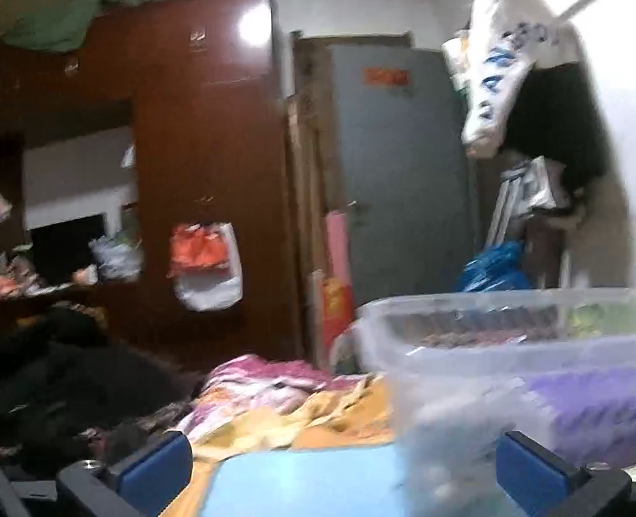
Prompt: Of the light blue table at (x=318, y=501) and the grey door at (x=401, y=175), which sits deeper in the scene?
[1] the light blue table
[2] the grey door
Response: [2] the grey door

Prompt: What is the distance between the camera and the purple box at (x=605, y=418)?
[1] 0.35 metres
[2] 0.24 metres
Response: [2] 0.24 metres

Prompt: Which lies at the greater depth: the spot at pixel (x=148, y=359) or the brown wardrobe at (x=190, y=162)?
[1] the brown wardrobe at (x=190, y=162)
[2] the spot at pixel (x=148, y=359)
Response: [1] the brown wardrobe at (x=190, y=162)

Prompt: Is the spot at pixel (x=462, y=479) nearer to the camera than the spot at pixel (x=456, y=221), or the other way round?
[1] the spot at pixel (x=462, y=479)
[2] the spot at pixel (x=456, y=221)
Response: [1] the spot at pixel (x=462, y=479)

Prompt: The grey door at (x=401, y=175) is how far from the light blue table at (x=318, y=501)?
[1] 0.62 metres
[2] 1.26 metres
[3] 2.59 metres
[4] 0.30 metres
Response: [3] 2.59 metres

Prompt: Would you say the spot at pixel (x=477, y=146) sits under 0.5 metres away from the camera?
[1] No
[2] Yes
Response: [1] No

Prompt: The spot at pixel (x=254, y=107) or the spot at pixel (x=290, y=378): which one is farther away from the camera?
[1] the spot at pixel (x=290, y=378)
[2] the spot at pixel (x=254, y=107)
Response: [2] the spot at pixel (x=254, y=107)

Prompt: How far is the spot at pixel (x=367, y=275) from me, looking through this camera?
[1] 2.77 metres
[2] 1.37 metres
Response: [1] 2.77 metres

